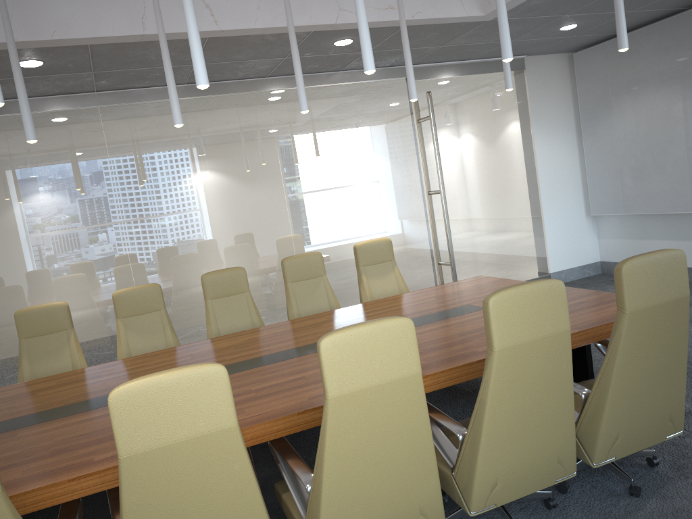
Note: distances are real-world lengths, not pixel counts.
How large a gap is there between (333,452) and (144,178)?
5418 mm

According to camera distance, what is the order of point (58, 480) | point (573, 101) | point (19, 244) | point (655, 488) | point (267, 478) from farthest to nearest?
point (573, 101)
point (19, 244)
point (267, 478)
point (655, 488)
point (58, 480)

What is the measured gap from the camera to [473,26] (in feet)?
21.5

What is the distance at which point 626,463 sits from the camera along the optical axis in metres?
3.76

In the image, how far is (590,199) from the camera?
9288 mm

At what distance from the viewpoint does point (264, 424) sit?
2972mm

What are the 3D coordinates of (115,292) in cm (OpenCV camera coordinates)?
(-206, 30, 538)

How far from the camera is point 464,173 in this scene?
8.67 metres

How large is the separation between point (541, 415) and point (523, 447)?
180mm

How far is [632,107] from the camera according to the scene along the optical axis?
825 centimetres

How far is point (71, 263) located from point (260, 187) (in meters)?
2.38

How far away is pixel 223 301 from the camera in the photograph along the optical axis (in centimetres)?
570

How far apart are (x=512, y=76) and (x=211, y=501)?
806 cm

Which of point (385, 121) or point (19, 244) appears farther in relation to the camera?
point (385, 121)

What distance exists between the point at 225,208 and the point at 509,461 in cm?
529

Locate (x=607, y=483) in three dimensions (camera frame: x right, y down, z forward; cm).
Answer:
(156, 133, 357)

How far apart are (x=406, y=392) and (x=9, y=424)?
254 cm

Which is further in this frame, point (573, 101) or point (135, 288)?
point (573, 101)

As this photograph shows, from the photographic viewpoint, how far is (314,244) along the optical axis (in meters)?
7.87

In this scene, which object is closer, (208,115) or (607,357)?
(607,357)

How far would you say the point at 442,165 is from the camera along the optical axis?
8535 mm

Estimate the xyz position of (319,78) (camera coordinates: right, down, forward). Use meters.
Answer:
(-0.35, -2.35, 7.75)

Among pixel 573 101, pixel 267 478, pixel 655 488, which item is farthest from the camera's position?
pixel 573 101
